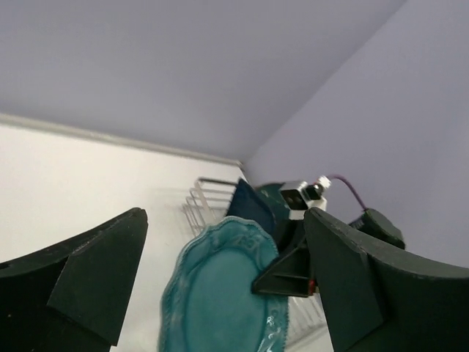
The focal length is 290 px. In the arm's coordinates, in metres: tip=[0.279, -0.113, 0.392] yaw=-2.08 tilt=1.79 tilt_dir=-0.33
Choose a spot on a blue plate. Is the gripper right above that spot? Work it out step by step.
Blue plate: at (210, 309)
Spot straight below the gripper: below the image
Error right in the image ~ 0.081 m
Error up in the image ~ 0.038 m
Image right, in the arm's axes = (cos(yaw), sin(yaw)) = (cos(-2.08), sin(-2.08)) = (-0.487, -0.873)
Image up, in the arm's axes = (-sin(yaw), cos(yaw)) = (0.873, -0.487)
Move = error right * image right + error up * image up = 0.081 * (-0.487, -0.873) + 0.038 * (0.873, -0.487) = (-0.006, -0.089) m
Target = tip + move = (0.279, -0.113) + (-0.006, -0.089) = (0.273, -0.202) m
Distance to move = sqrt((-0.006)**2 + (-0.089)**2) = 0.089 m
Lined up (within 0.02 m)? 0.089 >= 0.02, so no
